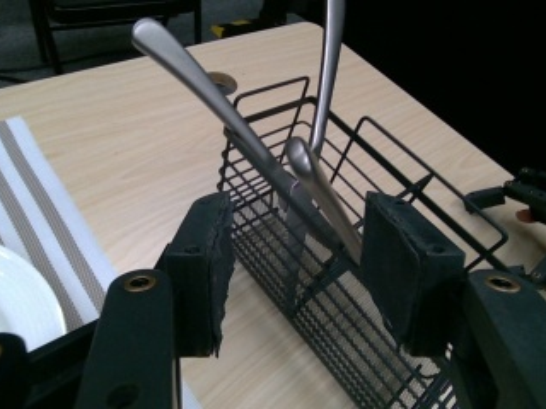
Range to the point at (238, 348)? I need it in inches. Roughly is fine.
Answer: 11 in
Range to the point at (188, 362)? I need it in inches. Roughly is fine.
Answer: 10 in
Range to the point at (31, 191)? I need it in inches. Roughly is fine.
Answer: 13 in
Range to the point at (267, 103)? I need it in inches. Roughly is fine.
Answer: 18 in
